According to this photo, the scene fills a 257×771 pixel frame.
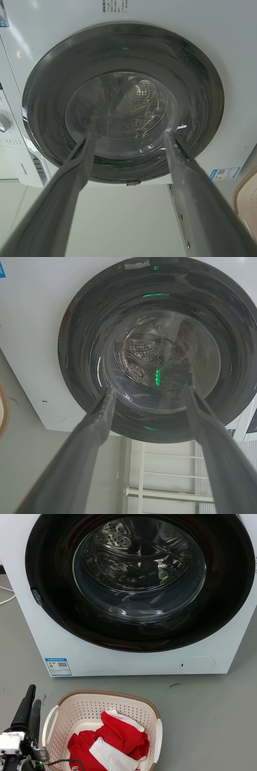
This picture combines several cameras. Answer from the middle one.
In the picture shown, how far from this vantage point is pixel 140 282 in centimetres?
32.3

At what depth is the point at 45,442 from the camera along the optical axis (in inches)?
30.19

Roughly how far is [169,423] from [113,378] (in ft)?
0.688

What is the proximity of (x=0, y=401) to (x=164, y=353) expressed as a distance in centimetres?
39.8

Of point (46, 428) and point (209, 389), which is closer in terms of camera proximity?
point (209, 389)

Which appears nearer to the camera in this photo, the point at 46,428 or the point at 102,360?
the point at 102,360

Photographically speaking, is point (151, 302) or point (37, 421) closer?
point (151, 302)

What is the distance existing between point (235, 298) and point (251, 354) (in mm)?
129

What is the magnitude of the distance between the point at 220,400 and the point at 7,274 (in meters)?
0.584

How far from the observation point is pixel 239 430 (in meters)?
0.531

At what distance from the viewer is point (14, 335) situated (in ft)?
1.651

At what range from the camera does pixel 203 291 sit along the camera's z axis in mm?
303

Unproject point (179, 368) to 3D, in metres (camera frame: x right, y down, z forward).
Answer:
(0.145, -0.047, 0.480)

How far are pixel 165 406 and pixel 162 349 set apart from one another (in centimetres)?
17.7

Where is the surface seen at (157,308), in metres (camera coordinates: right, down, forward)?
(0.060, -0.161, 0.356)

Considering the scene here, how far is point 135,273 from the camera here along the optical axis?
312 mm

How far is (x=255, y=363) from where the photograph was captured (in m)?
0.351

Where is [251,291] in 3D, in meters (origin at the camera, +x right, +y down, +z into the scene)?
(0.244, -0.189, 0.308)

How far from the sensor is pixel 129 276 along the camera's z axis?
1.046ft

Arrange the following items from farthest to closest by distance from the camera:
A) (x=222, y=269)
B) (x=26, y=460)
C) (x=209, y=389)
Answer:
(x=26, y=460) > (x=209, y=389) > (x=222, y=269)

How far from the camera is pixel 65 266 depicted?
36.6 centimetres

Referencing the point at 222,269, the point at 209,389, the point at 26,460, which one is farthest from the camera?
the point at 26,460

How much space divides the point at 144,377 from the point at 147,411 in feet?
0.339
